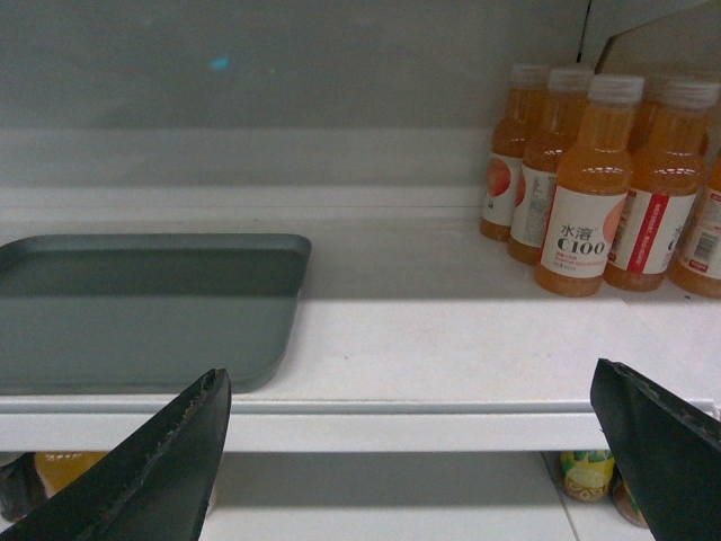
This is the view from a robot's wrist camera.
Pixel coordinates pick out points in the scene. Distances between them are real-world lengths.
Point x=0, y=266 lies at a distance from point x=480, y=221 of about fifty-five centimetres.
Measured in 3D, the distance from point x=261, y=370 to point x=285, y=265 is eighteen centimetres.
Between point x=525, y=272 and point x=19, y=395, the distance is forty-six centimetres.
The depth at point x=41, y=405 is thirty-one centimetres.
